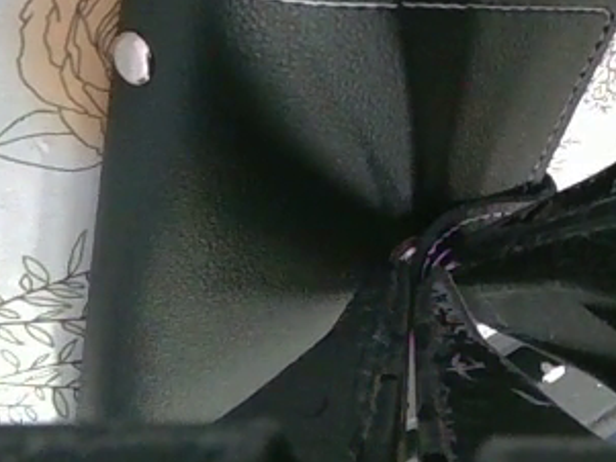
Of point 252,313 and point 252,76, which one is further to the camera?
point 252,313

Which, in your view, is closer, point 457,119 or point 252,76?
point 252,76

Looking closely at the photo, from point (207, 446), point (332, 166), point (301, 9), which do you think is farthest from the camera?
point (332, 166)

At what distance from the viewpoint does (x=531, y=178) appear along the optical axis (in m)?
0.15

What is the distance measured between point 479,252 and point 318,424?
65mm

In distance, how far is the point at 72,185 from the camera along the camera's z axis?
0.435 ft

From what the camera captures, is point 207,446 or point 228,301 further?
point 228,301

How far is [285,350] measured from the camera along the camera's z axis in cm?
15.2

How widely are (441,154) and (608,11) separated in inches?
1.42

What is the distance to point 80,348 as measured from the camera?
6.12 inches

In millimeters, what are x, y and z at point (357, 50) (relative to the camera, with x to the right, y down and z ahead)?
(7, -24, 118)

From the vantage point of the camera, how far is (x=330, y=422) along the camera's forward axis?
0.272ft

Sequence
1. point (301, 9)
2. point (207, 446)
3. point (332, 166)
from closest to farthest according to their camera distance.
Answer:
point (207, 446) → point (301, 9) → point (332, 166)

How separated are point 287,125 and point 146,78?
20 mm

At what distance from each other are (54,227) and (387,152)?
2.00 inches

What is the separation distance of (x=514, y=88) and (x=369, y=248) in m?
0.04

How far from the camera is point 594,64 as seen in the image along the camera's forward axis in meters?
0.14

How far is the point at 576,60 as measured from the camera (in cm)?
14.0

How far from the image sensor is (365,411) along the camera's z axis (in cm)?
8.5

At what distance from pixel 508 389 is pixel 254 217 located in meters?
0.05

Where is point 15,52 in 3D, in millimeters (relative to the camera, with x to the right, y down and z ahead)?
(-37, -23, 115)

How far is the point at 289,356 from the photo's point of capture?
0.15m

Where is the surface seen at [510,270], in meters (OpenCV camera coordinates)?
(0.030, 0.006, 0.129)
